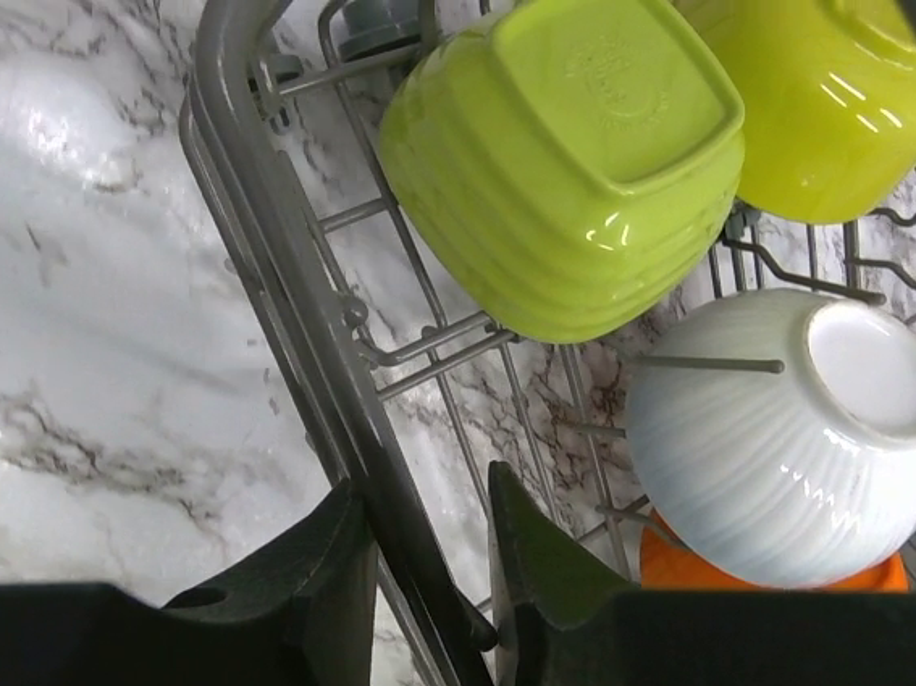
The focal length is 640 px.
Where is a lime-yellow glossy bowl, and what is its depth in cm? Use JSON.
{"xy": [563, 144], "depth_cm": 14.6}
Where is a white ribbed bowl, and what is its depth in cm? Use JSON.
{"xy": [800, 475], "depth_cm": 19.9}
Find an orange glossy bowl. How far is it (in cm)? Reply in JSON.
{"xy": [671, 565], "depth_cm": 27.9}
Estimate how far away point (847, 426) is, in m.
0.195
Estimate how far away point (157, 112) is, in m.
0.202
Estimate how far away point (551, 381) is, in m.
0.305
